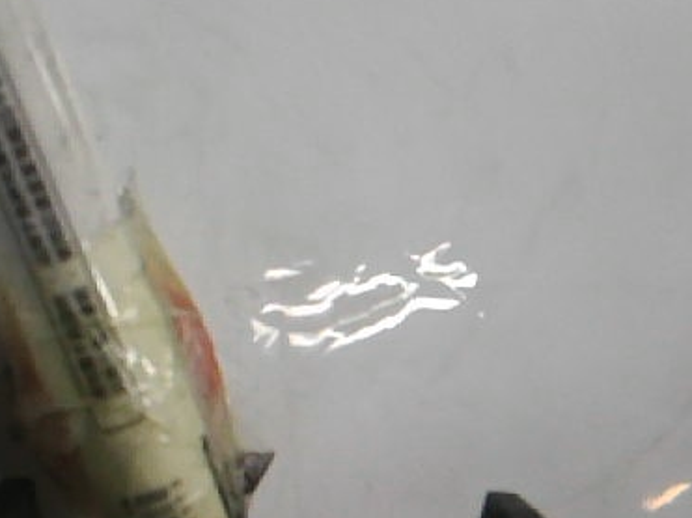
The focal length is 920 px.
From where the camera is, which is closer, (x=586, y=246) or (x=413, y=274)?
(x=413, y=274)

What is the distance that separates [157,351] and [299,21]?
6.7 cm

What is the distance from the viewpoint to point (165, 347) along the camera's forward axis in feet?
0.357

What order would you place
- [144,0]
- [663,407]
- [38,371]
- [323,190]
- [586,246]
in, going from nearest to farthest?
1. [38,371]
2. [144,0]
3. [323,190]
4. [586,246]
5. [663,407]

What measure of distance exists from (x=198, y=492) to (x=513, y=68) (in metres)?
0.112

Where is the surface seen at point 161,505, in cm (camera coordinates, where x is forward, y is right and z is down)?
(10.8, -2.2, 3.0)

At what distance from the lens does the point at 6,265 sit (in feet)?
0.332

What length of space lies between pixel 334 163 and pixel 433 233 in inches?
1.06

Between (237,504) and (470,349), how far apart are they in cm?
7.1

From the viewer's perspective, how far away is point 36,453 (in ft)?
0.383

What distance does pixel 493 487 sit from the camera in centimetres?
18.5

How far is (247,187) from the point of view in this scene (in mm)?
145

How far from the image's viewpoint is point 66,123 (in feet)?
0.330

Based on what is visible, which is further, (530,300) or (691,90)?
(691,90)

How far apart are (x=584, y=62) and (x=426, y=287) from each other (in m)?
0.065

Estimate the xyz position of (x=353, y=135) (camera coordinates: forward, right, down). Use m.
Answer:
(0.159, 0.001, -0.021)

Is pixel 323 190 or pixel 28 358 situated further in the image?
pixel 323 190

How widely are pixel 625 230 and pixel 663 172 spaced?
0.019 m

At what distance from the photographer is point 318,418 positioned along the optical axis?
15.5cm

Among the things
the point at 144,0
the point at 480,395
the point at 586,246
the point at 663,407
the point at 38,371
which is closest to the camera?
the point at 38,371

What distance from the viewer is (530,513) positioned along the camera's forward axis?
110mm

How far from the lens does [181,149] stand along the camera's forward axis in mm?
137

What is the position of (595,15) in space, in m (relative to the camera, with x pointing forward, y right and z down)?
(0.203, 0.052, -0.051)
